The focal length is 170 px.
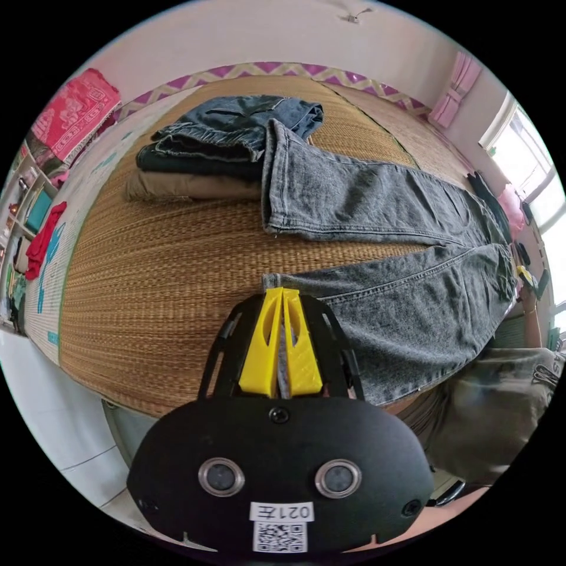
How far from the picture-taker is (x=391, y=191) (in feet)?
1.25

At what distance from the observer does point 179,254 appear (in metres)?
0.30

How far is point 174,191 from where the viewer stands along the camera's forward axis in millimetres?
278

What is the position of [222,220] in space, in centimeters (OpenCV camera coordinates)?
(-13.0, -14.2, 31.9)

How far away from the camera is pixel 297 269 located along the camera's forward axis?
0.30m

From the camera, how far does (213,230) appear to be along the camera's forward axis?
31.2cm

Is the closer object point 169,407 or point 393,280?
point 169,407

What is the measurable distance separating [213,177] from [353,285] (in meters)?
0.35

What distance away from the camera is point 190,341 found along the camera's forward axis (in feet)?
0.84

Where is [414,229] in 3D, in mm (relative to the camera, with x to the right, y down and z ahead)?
(347, -158, 347)

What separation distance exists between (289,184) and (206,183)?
0.17 metres

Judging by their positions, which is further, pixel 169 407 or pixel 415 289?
pixel 415 289

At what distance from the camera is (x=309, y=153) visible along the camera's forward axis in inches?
11.78

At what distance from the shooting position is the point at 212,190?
28.3 centimetres

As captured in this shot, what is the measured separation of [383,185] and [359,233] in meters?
0.22

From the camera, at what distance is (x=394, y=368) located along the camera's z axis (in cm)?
26.6

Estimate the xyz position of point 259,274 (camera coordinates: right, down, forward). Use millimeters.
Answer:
(-44, -25, 294)

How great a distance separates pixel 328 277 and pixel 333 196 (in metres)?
0.18

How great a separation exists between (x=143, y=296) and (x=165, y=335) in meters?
0.10

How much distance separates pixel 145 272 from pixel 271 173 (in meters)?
0.32
